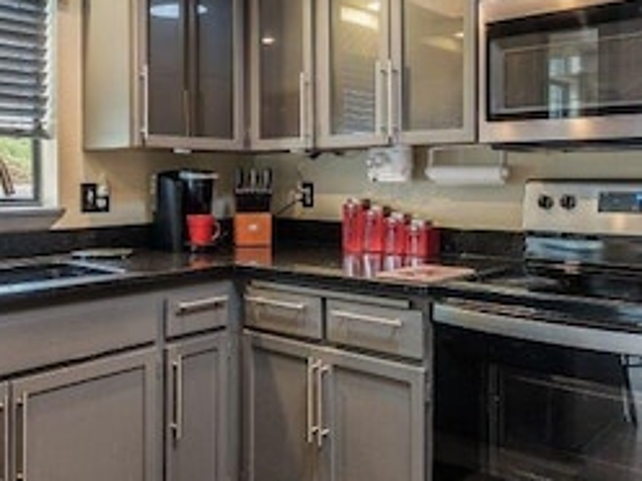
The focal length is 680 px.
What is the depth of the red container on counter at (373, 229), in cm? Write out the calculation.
Edges: (377, 204), (373, 255)
True span ≈ 20.4 cm
Span in pixels = √((377 - 373)² + (255 - 204)²) = 51 px
Depth = focal length × true span / span in pixels = 680 × 20.4 / 51 = 272.0 cm
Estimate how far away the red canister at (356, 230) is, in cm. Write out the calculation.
Edges: (358, 199), (351, 256)
True span ≈ 23.4 cm
Span in pixels = √((358 - 351)² + (256 - 199)²) = 57 px
Depth = focal length × true span / span in pixels = 680 × 23.4 / 57 = 279.2 cm
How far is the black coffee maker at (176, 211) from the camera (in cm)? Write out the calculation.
Edges: (183, 169), (183, 250)
True span ≈ 33.6 cm
Span in pixels = 250 - 169 = 81 px
Depth = focal length × true span / span in pixels = 680 × 33.6 / 81 = 282.1 cm
